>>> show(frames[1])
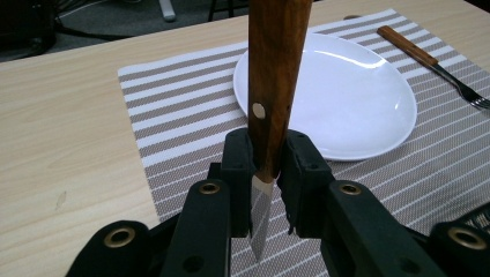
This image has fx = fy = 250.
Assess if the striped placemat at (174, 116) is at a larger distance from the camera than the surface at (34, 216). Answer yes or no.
yes
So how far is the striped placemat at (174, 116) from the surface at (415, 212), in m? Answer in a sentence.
It comes to 0.243 metres.
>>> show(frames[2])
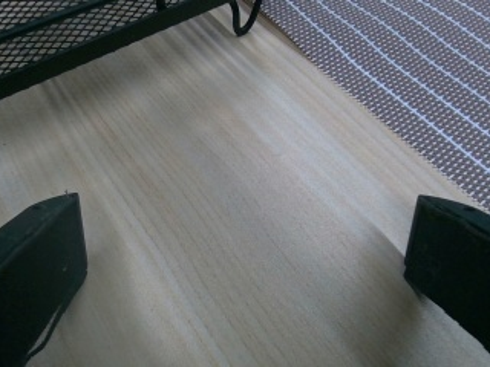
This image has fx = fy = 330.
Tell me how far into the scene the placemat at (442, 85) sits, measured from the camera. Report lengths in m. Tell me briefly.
Depth: 0.161 metres.
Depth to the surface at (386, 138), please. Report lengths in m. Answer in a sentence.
It's 0.147 metres away.
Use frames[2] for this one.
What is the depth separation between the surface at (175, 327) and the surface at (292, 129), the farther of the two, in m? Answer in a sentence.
I'd say 0.038 metres.
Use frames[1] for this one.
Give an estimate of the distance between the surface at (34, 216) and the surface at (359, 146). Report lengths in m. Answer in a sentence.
My estimate is 0.283 metres.
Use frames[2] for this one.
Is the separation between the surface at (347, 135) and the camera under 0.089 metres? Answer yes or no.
no
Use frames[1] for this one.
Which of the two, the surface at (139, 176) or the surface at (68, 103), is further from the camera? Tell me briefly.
The surface at (68, 103), by depth.
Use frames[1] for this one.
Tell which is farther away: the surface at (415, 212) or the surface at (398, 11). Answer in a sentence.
I think the surface at (398, 11).
